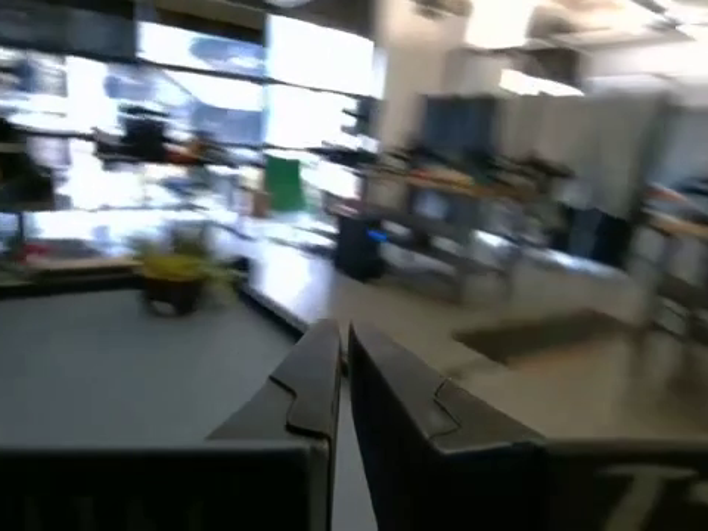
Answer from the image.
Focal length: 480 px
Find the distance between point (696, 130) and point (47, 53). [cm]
approx. 467.0 cm
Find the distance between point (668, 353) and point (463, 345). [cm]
approx. 118.8 cm
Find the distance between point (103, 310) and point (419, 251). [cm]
approx. 329.2 cm
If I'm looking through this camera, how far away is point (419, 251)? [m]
approx. 3.744 m
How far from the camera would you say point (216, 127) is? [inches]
approx. 147.3 in
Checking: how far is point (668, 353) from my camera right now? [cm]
approx. 281.1 cm
